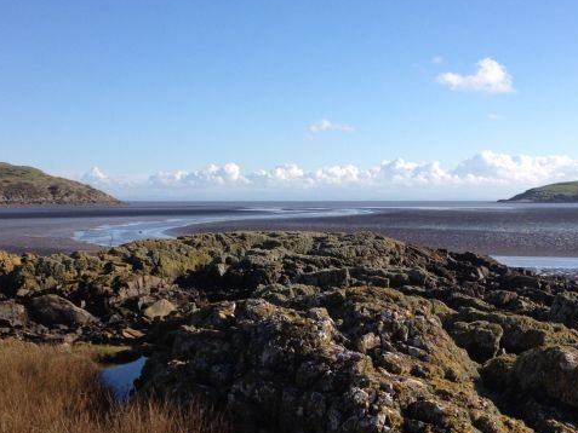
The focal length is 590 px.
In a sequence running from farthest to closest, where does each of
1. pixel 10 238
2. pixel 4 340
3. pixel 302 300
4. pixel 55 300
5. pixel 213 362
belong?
1. pixel 10 238
2. pixel 55 300
3. pixel 4 340
4. pixel 302 300
5. pixel 213 362

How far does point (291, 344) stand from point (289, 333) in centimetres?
23

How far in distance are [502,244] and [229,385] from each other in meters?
54.4

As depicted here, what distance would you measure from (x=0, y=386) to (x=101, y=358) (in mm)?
3739

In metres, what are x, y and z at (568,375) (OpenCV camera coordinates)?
(3.91, 2.23, 8.26)

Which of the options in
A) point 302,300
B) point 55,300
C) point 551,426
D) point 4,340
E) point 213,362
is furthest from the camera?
point 55,300

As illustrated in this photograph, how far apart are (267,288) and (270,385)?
8171 mm

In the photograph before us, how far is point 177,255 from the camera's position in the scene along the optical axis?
32.8m

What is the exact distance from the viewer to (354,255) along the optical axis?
124 feet

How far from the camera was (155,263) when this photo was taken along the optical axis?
30.6m

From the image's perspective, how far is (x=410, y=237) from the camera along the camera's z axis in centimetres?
6806

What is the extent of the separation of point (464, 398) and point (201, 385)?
390cm

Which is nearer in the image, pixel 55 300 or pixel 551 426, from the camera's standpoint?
pixel 551 426

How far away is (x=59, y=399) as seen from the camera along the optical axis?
8681mm

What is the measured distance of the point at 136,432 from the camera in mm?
7368

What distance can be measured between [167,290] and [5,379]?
16.8 m

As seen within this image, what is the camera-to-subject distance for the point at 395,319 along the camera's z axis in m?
9.69

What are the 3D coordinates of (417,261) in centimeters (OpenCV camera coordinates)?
(827, 296, 3819)

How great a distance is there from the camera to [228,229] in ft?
260

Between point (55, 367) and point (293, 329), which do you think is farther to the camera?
point (55, 367)

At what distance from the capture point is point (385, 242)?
141 ft

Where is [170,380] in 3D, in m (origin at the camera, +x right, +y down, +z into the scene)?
(-1.85, 2.56, 9.22)

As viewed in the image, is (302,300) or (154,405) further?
(302,300)
